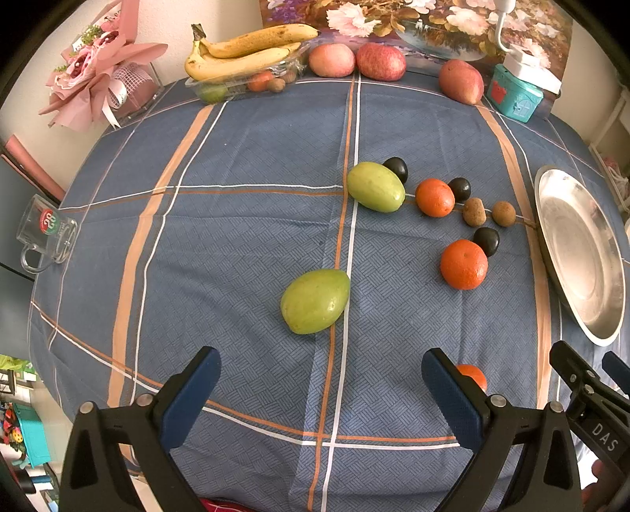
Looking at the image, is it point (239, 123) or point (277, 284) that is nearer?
point (277, 284)

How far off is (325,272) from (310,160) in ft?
0.422

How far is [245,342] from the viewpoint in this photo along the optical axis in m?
0.172

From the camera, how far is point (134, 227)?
22.1 cm

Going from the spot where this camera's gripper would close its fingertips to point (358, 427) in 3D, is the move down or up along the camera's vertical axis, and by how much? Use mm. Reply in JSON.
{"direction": "down", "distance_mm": 72}

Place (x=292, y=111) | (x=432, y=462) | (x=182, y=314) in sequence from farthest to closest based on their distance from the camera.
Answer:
(x=292, y=111), (x=182, y=314), (x=432, y=462)

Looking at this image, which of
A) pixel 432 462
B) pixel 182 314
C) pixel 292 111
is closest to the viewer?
pixel 432 462

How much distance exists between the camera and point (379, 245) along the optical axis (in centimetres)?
18.9

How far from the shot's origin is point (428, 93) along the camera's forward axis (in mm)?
255

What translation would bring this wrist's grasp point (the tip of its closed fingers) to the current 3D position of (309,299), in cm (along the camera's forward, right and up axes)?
(2.0, -0.6, 2.1)

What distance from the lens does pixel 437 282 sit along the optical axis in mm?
176

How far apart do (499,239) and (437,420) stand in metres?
0.157

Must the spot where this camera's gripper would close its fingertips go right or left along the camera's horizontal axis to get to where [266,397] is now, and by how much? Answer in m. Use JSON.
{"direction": "left", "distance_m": 0.038}

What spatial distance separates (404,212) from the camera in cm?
19.7

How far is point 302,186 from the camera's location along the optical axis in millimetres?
212

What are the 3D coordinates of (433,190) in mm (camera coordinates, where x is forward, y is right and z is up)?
(174, 94, 70)

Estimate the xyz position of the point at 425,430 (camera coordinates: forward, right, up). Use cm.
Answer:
(14.0, 7.9, -11.4)

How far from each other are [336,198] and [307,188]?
2.9cm

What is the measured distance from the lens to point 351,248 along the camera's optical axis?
18.9 centimetres

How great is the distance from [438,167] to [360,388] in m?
0.221

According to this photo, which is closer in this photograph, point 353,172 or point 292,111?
point 353,172

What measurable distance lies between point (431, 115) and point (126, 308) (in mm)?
418

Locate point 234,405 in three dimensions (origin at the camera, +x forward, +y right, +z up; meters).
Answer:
(0.156, -0.064, -0.097)

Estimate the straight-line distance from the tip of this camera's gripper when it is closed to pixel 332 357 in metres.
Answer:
0.042

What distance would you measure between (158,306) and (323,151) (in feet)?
0.729

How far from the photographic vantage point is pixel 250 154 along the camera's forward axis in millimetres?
233

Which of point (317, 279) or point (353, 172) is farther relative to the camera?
point (353, 172)
